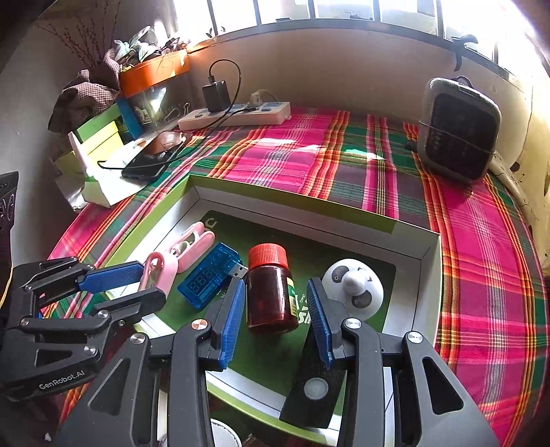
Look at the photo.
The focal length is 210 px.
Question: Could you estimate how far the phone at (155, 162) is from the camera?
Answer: 0.300 m

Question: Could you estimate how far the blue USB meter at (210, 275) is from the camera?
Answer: 0.152 m

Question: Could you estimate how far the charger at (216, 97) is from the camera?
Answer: 0.366 m

